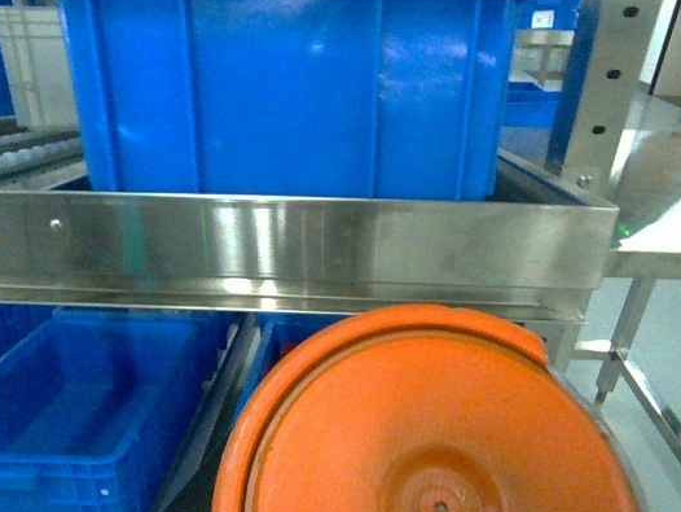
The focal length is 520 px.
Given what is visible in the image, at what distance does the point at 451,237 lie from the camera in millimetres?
405

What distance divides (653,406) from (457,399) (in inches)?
56.37

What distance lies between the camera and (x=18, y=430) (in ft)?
3.011

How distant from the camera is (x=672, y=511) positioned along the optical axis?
3.908ft

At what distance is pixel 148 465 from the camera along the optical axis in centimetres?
76.9

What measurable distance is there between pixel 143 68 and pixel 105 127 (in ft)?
0.173

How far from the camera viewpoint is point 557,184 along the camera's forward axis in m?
0.473

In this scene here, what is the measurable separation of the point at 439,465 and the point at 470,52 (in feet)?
1.151

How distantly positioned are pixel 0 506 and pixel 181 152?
2.081ft

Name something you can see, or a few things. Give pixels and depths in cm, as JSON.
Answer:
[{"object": "orange cap", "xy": [424, 464], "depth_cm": 7.0}]

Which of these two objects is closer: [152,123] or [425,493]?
[425,493]

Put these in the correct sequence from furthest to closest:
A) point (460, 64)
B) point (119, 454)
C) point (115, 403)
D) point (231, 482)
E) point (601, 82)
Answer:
point (115, 403) → point (119, 454) → point (601, 82) → point (460, 64) → point (231, 482)

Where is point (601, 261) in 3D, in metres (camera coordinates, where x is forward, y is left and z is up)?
(0.416, -0.207, -0.005)

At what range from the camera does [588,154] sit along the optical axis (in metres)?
0.521

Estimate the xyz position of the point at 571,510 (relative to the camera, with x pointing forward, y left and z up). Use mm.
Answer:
(69, -31, -34)

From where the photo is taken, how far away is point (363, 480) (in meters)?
0.068

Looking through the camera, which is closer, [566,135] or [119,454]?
[566,135]

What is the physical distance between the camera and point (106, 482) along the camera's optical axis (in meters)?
0.678
